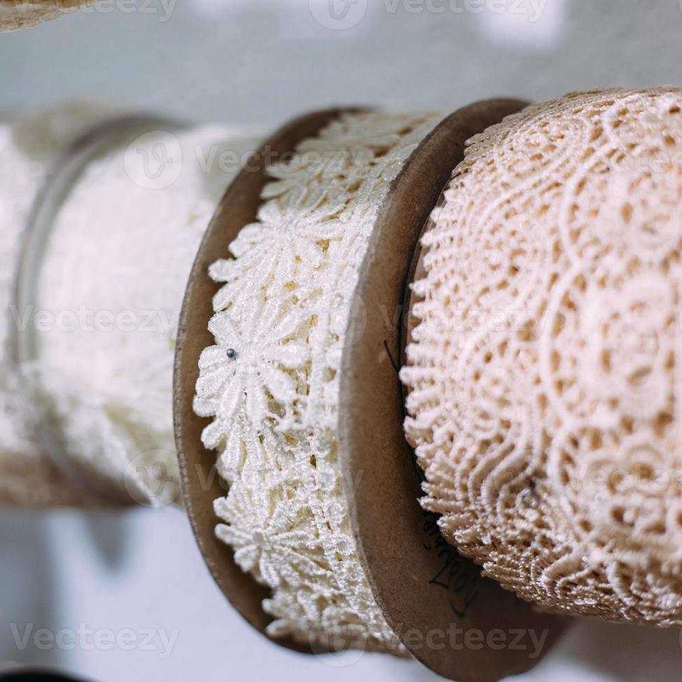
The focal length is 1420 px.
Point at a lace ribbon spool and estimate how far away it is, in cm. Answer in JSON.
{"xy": [286, 379], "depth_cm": 39.0}
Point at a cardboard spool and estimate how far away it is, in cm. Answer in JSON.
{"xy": [189, 370], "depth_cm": 41.2}
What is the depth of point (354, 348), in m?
0.37
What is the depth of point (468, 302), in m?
0.36
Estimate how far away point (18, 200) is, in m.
0.50
